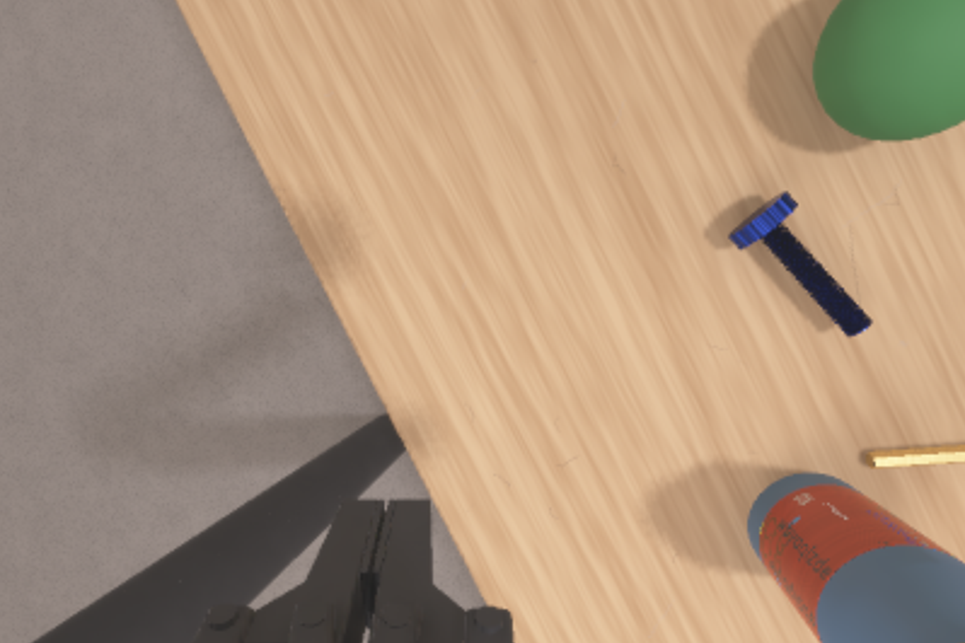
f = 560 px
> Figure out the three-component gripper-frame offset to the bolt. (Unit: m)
0.139 m to the right; 0.040 m up; 0.102 m forward
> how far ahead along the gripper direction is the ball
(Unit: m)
~0.080 m
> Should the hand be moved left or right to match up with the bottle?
right
